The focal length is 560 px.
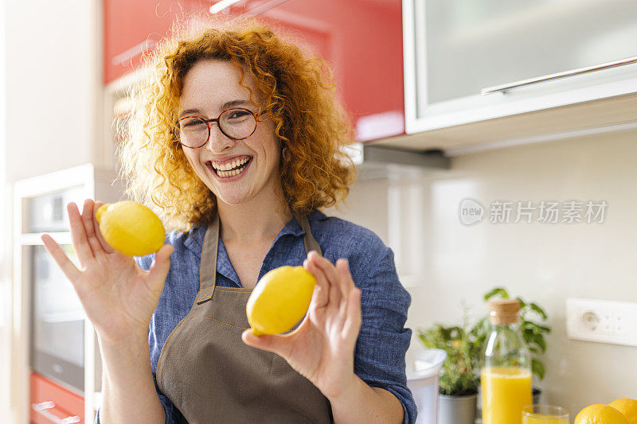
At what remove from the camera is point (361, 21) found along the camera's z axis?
1.22 metres

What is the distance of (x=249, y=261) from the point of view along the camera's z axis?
97cm

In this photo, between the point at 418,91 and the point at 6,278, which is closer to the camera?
the point at 418,91

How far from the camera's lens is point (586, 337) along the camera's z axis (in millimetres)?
1219

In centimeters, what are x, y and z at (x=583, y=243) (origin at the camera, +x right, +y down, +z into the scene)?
(58, 7, 124)

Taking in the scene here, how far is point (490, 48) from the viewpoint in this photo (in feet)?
3.29

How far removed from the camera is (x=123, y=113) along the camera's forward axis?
6.56 feet

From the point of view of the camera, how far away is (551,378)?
1275 millimetres

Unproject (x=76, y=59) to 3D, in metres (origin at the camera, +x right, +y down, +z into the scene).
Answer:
(-1.02, -0.64, 2.36)

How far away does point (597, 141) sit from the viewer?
122 cm

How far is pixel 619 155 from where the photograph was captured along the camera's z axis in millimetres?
1186

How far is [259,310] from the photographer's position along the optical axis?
66cm

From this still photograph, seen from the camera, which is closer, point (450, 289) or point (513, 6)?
point (513, 6)

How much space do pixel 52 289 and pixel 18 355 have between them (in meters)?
0.37

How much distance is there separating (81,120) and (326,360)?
2.07 meters

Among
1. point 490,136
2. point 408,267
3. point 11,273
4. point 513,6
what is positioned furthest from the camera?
point 11,273

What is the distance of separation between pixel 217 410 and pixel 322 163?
0.45m

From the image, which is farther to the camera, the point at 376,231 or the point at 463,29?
the point at 376,231

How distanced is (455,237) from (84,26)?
178 cm

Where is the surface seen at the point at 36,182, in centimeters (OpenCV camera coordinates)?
(-96, -10, 192)

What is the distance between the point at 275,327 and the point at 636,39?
2.19ft

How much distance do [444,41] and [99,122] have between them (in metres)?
1.71

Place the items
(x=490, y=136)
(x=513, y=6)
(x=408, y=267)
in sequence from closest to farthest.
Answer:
(x=513, y=6)
(x=490, y=136)
(x=408, y=267)
